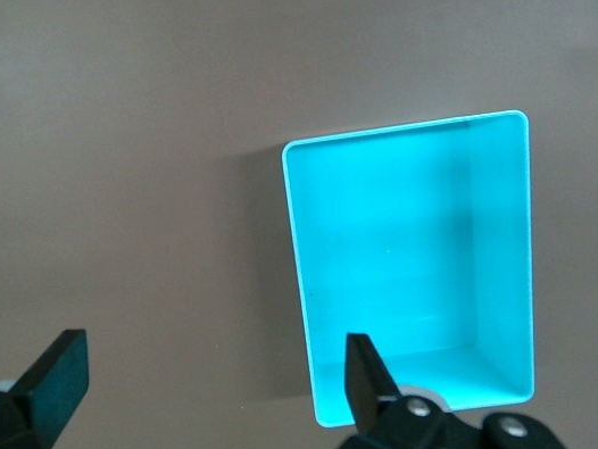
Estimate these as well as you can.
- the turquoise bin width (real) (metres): 0.257
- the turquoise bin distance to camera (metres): 0.541
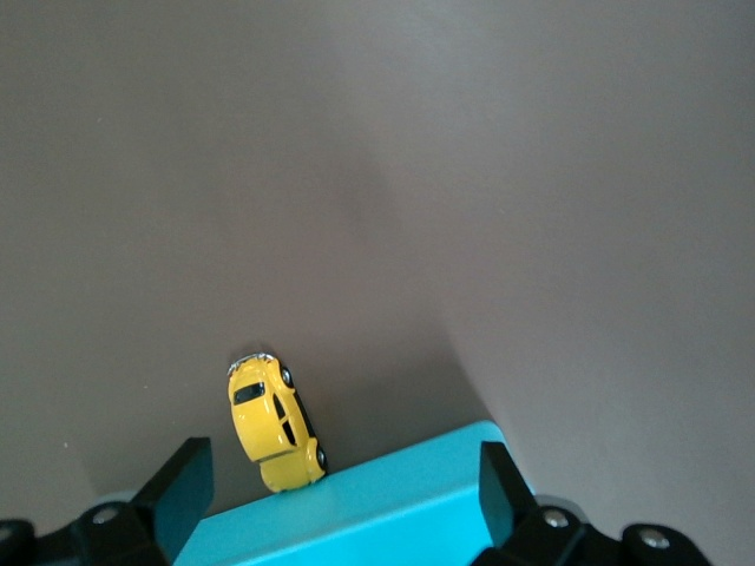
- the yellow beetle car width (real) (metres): 0.051
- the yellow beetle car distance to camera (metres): 0.325
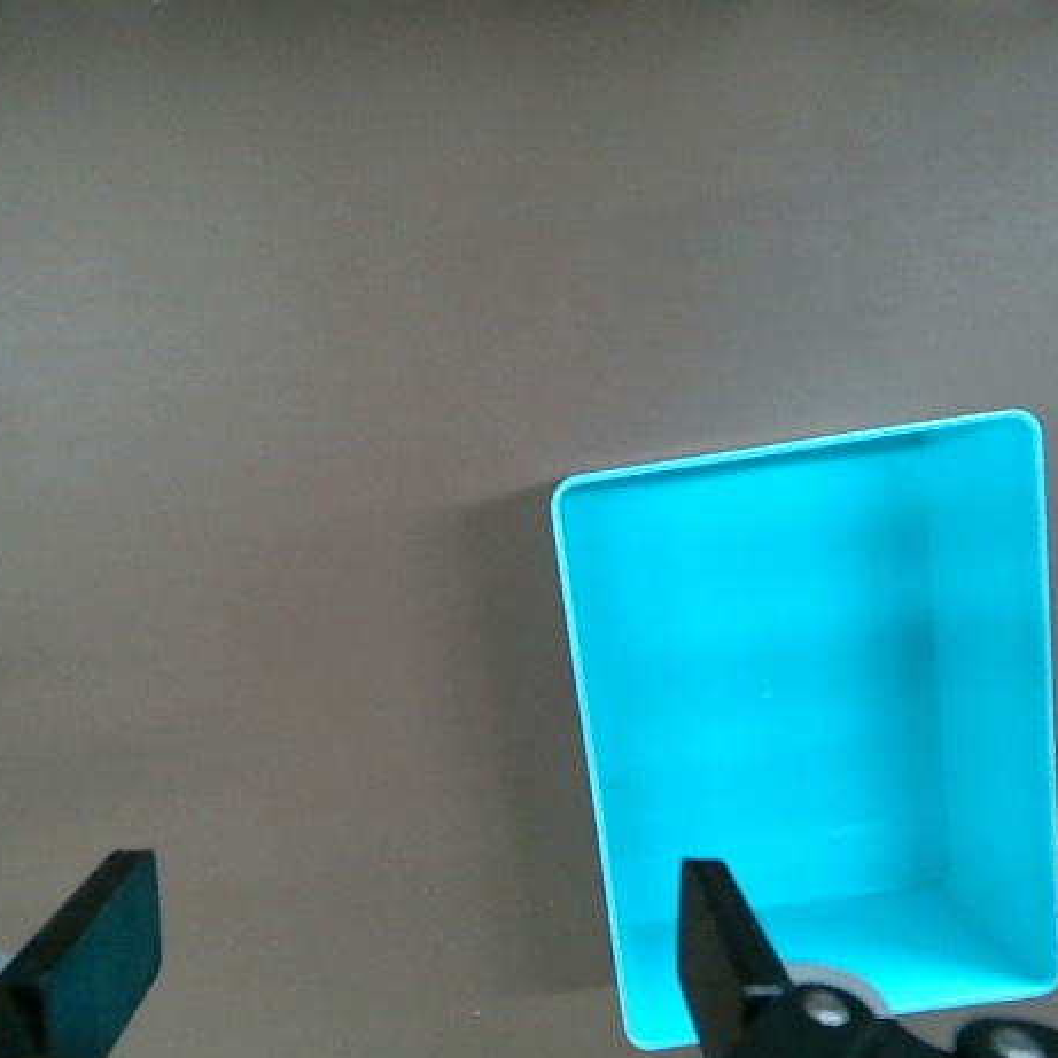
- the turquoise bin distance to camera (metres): 0.546
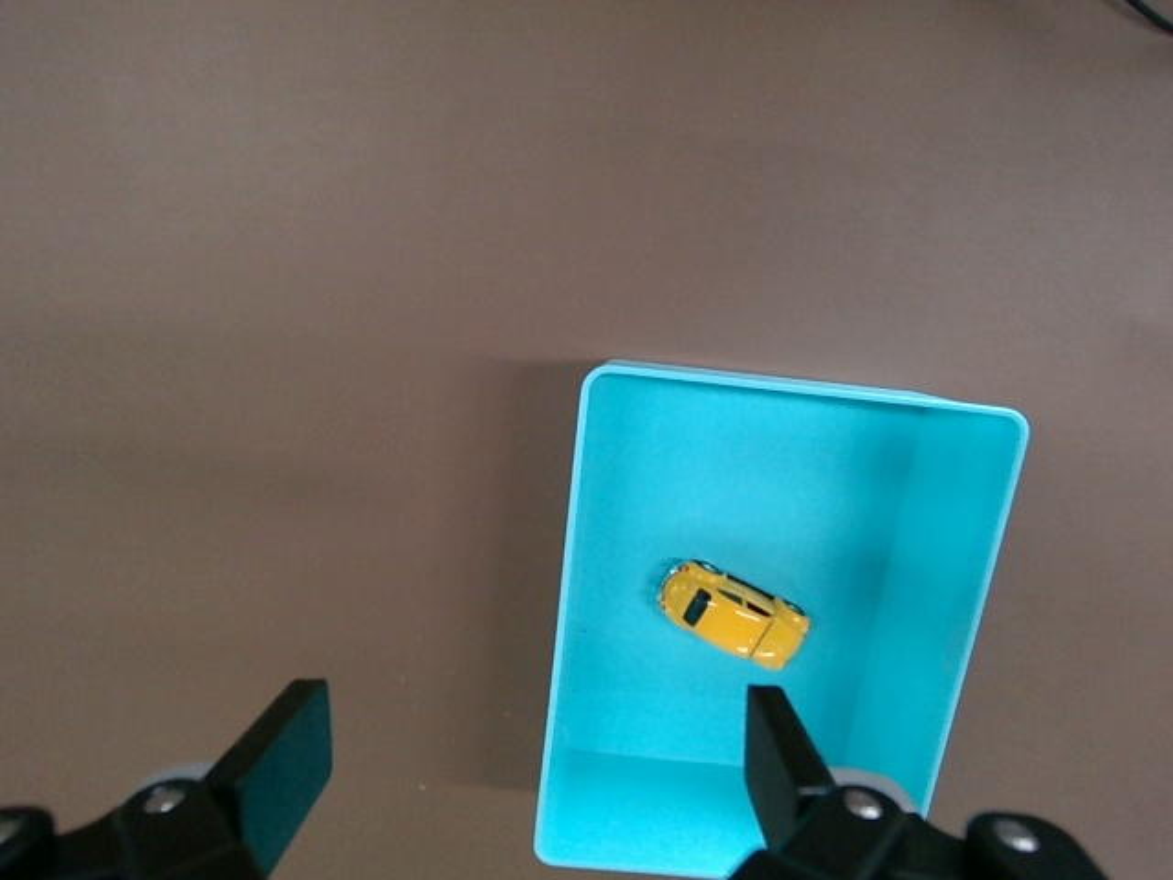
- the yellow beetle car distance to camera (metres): 0.471
